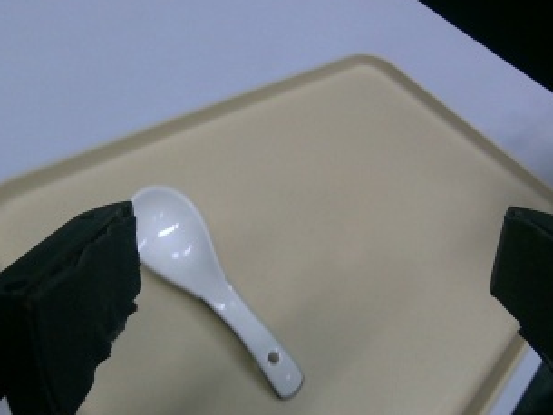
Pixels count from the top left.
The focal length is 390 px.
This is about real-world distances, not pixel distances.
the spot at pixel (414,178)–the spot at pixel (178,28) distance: 0.259 m
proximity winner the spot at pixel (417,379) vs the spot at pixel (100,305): the spot at pixel (100,305)
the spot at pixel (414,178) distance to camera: 0.322 m
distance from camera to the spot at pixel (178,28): 0.374 m
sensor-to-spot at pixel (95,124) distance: 0.281 m
